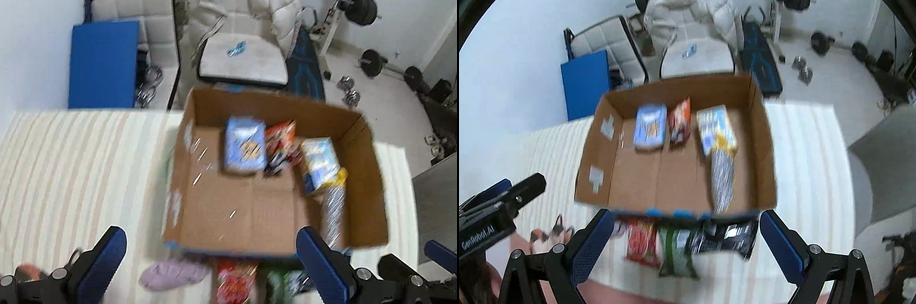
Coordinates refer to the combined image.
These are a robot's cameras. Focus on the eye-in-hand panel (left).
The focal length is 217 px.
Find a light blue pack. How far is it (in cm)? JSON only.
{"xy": [244, 148], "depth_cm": 37.3}
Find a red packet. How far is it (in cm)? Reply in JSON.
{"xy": [233, 290], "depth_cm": 29.8}
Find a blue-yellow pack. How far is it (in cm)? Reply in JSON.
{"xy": [320, 162], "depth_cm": 35.2}
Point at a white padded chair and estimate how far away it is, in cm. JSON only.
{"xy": [244, 31], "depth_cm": 104.0}
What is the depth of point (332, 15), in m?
1.245
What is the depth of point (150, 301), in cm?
30.8
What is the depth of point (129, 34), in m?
0.712
